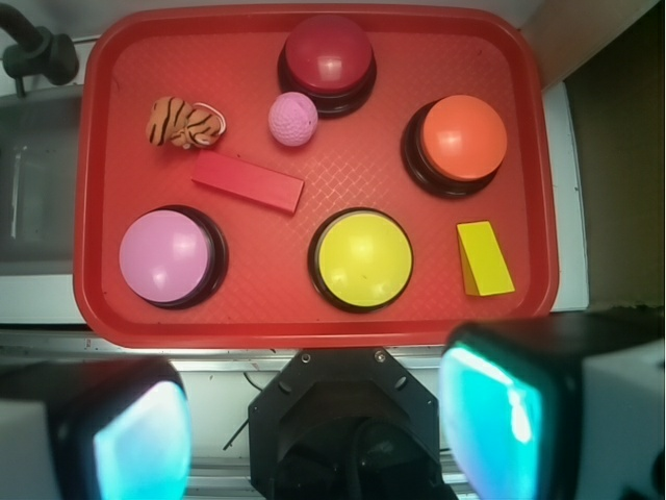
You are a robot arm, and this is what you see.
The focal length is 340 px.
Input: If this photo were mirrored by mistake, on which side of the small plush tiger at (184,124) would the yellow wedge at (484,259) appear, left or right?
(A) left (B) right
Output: A
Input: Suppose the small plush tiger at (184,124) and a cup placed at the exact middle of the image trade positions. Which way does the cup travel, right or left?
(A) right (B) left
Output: B
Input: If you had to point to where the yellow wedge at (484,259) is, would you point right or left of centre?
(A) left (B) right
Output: B
